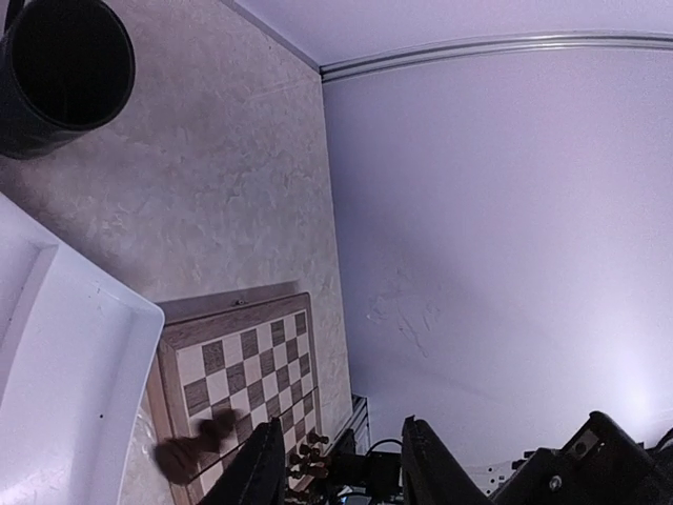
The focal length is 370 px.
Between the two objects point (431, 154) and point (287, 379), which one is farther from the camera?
point (431, 154)

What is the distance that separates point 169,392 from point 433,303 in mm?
573

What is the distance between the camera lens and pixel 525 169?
645 millimetres

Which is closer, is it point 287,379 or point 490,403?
point 287,379

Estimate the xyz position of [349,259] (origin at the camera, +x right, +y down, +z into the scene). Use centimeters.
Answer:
(2.5, 1.3, 79.3)

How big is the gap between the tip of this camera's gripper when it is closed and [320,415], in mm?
483

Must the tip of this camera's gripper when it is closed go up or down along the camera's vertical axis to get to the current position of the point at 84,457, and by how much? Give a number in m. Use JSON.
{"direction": "down", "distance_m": 0.102}

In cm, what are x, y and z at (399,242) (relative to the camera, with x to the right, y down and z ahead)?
(12.4, -2.2, 75.2)

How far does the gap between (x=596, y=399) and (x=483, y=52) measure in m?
0.766

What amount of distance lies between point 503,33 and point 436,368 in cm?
70.2

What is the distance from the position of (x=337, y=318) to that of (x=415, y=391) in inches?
10.40

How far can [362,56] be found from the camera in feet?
2.289

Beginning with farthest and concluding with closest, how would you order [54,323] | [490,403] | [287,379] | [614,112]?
[490,403]
[614,112]
[287,379]
[54,323]

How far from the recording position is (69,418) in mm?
201

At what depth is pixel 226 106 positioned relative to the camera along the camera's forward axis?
0.411 meters

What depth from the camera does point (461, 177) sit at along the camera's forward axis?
693mm

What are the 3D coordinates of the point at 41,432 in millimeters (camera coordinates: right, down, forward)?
(-203, 123, 176)

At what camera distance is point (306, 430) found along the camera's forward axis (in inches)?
19.34

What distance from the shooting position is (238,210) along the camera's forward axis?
16.90 inches

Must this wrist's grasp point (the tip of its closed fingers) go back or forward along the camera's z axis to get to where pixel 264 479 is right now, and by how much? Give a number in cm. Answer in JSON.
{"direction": "back", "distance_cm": 1.9}

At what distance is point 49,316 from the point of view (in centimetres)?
20.1

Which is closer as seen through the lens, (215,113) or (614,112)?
(215,113)

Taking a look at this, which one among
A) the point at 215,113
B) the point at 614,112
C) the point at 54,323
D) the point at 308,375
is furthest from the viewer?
the point at 614,112

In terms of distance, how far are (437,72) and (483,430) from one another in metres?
0.777

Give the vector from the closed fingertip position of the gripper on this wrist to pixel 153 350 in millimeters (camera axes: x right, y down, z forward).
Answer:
(-140, 22, 154)

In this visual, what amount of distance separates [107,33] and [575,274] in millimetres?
782

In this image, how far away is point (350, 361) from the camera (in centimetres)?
81.8
